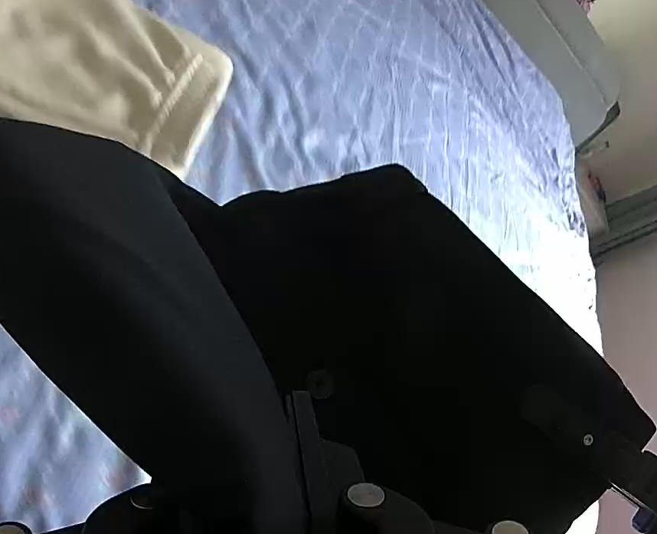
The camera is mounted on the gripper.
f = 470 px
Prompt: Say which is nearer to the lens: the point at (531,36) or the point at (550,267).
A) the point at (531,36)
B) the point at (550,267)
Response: B) the point at (550,267)

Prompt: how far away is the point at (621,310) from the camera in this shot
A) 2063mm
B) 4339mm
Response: A) 2063mm

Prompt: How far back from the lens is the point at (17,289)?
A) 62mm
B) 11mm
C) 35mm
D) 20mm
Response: A) 62mm

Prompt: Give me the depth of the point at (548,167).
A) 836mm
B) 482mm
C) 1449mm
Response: C) 1449mm

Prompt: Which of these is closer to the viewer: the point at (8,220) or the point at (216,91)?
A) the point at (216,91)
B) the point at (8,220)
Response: B) the point at (8,220)

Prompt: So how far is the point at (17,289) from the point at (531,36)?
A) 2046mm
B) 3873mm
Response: A) 2046mm

